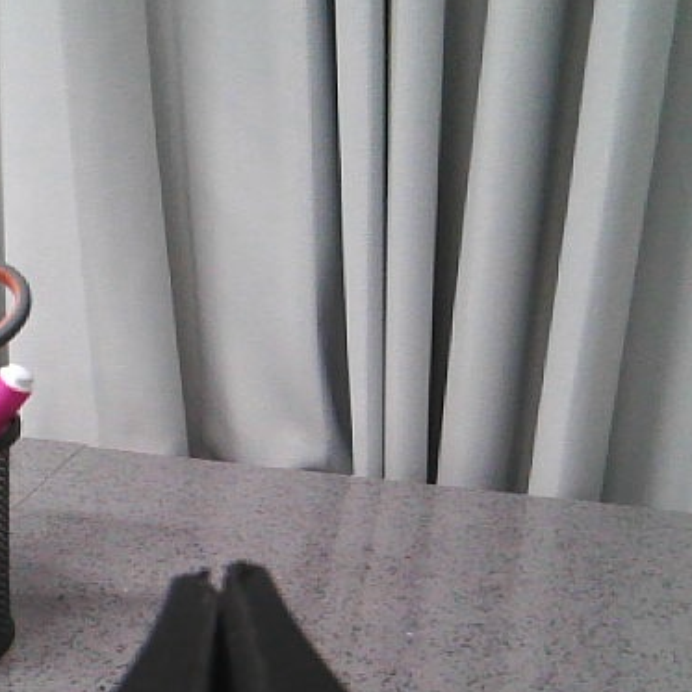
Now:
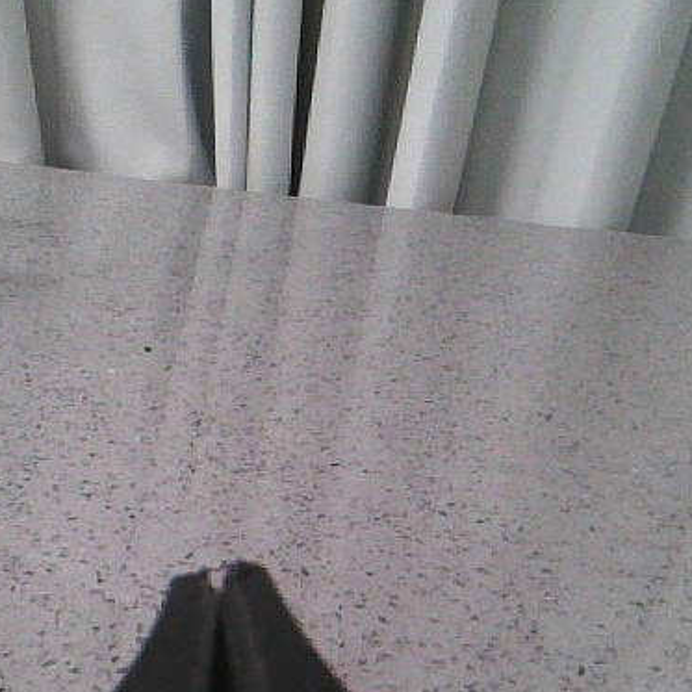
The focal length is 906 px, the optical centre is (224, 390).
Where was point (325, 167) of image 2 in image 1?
[463, 454]
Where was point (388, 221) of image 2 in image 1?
[533, 515]
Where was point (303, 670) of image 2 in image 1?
on the gripper
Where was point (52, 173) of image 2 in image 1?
[197, 466]
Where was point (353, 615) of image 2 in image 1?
out of view
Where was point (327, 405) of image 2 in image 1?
out of view
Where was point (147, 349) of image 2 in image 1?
out of view
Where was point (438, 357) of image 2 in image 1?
out of view
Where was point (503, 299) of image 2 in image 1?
[668, 620]
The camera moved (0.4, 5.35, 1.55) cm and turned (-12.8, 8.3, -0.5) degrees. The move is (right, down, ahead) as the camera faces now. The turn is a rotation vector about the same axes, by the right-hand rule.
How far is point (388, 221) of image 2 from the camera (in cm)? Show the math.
Match in image 1: (533, 515)
Lens distortion: small
With the camera's turn undone = (533, 515) rotated by (12.8, -8.3, 0.5) degrees = (390, 312)
Disparity in y = 312 - 221 = 91 px
Pixels from centre = 312 - 390 = -78 px
Depth = (focal length × move down - pixels from centre × move ahead) / disparity = (906 × 5.35 - (-78) × 1.55) / 91 = (4847.1 - (-120.9)) / 91 = 4968 / 91 = 54.6 cm
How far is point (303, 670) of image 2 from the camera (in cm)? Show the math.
Match in image 1: it moves with the camera, so can't triangulate
Depth by eye ≈ 8.6 cm
